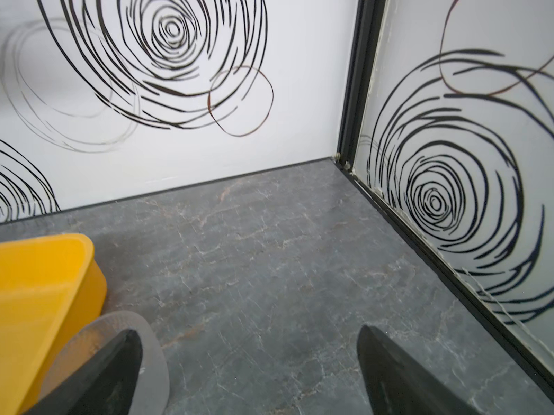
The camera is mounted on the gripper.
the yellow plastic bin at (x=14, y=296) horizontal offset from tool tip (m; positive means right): -0.300
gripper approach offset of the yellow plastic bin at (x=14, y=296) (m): 0.162
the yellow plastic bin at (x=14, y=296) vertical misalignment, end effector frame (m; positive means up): -0.146
